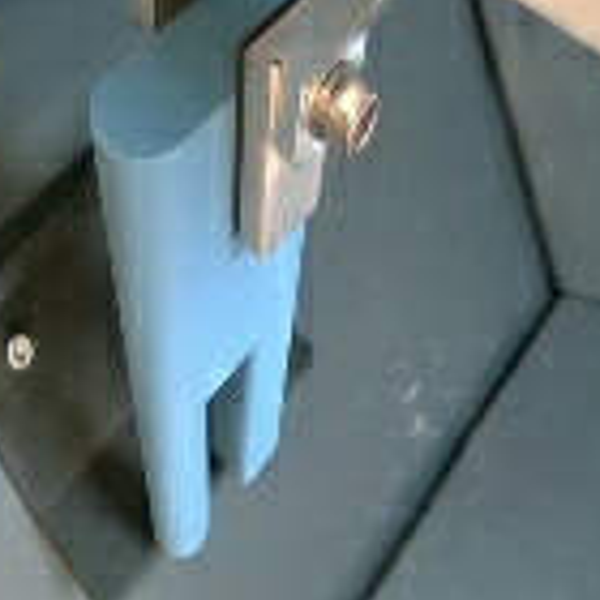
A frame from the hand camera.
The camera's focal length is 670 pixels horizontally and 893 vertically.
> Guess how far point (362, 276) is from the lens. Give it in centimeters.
36.3 cm, roughly.
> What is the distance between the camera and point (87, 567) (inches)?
Estimated at 9.4 in.
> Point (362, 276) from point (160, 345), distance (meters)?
About 0.217 m apart.
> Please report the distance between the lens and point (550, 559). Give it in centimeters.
About 38.8 cm from the camera.
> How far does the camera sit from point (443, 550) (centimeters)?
Somewhere near 37.8 cm.
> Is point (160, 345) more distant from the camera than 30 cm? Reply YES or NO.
NO
